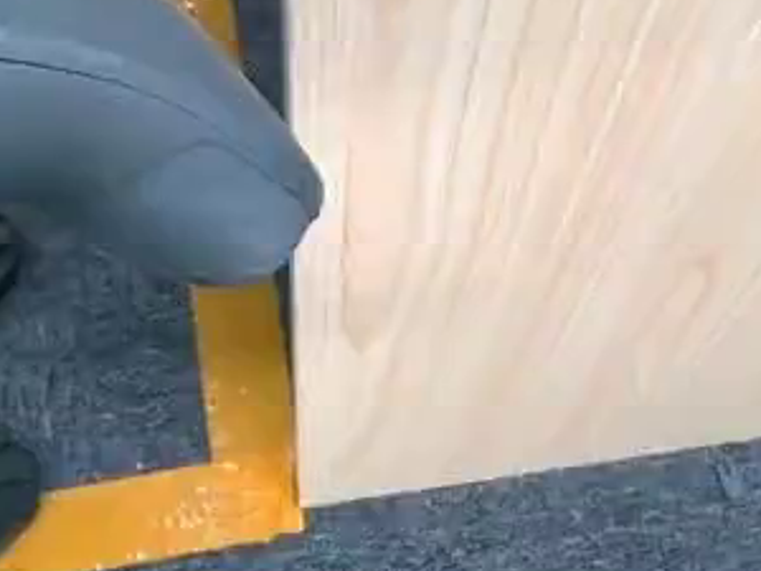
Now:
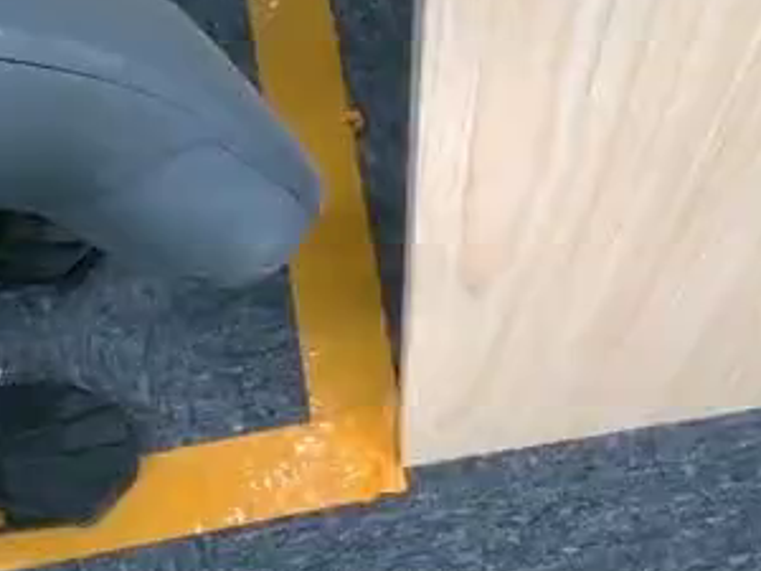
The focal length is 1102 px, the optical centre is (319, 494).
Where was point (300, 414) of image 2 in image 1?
[201, 455]
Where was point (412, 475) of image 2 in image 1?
[309, 516]
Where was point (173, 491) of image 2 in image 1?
[75, 528]
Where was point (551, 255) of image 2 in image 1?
[431, 311]
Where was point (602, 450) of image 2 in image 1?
[493, 494]
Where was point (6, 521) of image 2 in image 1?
out of view
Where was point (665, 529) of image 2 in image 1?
out of view
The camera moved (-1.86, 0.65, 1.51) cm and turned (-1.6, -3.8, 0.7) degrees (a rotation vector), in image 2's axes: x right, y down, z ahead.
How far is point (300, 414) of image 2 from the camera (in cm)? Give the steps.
Match in image 1: (201, 455)
Lens distortion: small
Without the rotation = (201, 455) rotated by (1.6, 3.8, -0.7) degrees = (274, 425)
Disparity in x = 274 - 300 = -26 px
Pixels from centre = 274 - 319 = -45 px
Depth = (focal length * move right - pixels from centre * move ahead) / disparity = (1102 * (-1.86) - (-45) * 1.51) / (-26) = (-2049.72 - (-67.95)) / (-26) = -1981.77 / (-26) = 76.2 cm
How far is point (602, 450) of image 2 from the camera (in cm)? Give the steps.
Match in image 1: (493, 494)
Lens distortion: small
Without the rotation = (493, 494) rotated by (1.6, 3.8, -0.7) degrees = (569, 460)
Disparity in x = 569 - 602 = -33 px
Pixels from centre = 569 - 319 = 250 px
Depth = (focal length * move right - pixels from centre * move ahead) / disparity = (1102 * (-1.86) - 250 * 1.51) / (-33) = (-2049.72 - 377.5) / (-33) = -2427.22 / (-33) = 73.6 cm
